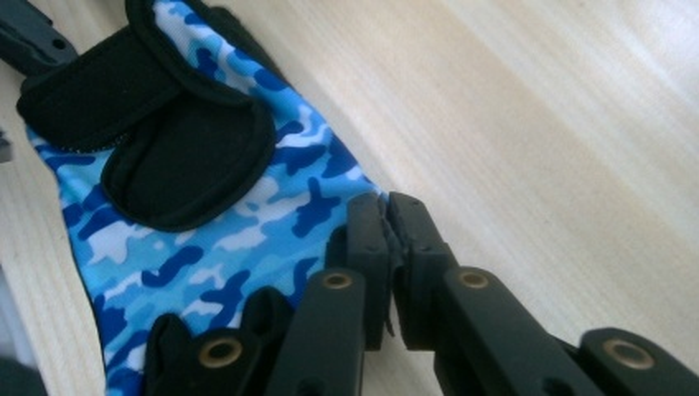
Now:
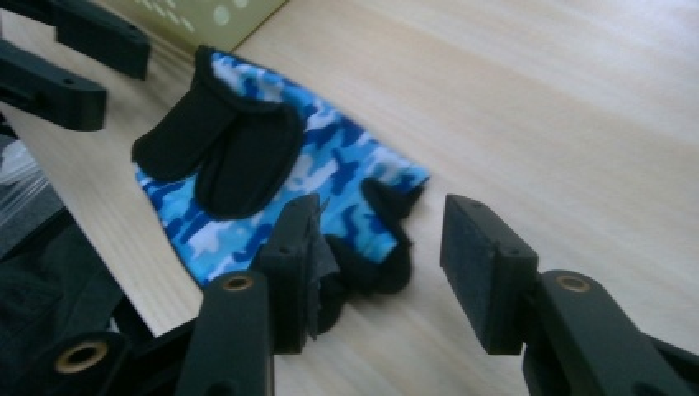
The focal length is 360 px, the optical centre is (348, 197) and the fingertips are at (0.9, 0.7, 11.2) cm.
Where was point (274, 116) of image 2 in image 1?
[236, 111]
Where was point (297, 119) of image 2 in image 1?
[270, 127]
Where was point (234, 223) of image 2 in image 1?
[153, 234]
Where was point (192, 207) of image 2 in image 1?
[94, 194]
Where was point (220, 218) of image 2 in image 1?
[133, 221]
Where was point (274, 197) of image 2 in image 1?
[217, 217]
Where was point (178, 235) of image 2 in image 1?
[77, 226]
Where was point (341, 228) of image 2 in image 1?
[290, 283]
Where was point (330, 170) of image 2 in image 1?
[299, 202]
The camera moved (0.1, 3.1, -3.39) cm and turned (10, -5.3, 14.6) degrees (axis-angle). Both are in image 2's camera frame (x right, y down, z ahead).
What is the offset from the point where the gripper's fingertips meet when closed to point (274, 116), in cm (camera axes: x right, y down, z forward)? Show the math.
Match in image 1: (236, 111)
Lens distortion: small
With the camera's turn undone = (236, 111) rotated by (-10, 5.3, -14.6) degrees = (264, 201)
Parallax in y = 201 - 116 = 85 px
Pixels from centre = 201 - 197 = 4 px
Depth = (focal length * move down - pixels from centre * move ahead) / parallax = (360 * 3.1 - 4 * (-3.39)) / 85 = (1116 - (-13.56)) / 85 = 1129.56 / 85 = 13.3 cm
Right of the camera = (x - centre x) * depth / focal length = (274 - 348) * 13.3 / 360 = -2.7 cm
Down from the camera = (y - centre y) * depth / focal length = (116 - 197) * 13.3 / 360 = -3.0 cm
From the fingertips = (right, down, depth) - fingertips = (-2.7, -3.0, 13.3) - (0.9, 0.7, 11.2) = (-3.6, -3.7, 2.1) cm
If I closed now, would that point be between the fingertips? no
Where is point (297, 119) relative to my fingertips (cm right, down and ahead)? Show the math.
Match in image 1: (270, 127)
Lens distortion: small
With the camera's turn undone = (270, 127) rotated by (-10, 5.3, -14.6) degrees = (298, 208)
Parallax in y = 208 - 119 = 89 px
Pixels from centre = 208 - 197 = 11 px
Depth = (focal length * move down - pixels from centre * move ahead) / parallax = (360 * 3.1 - 11 * (-3.39)) / 89 = (1116 - (-37.29)) / 89 = 1153.29 / 89 = 13.0 cm
Right of the camera = (x - centre x) * depth / focal length = (297 - 348) * 13.0 / 360 = -1.8 cm
Down from the camera = (y - centre y) * depth / focal length = (119 - 197) * 13.0 / 360 = -2.8 cm
From the fingertips = (right, down, depth) - fingertips = (-1.8, -2.8, 13.0) - (0.9, 0.7, 11.2) = (-2.7, -3.5, 1.8) cm
If I closed now, would that point be between the fingertips? no
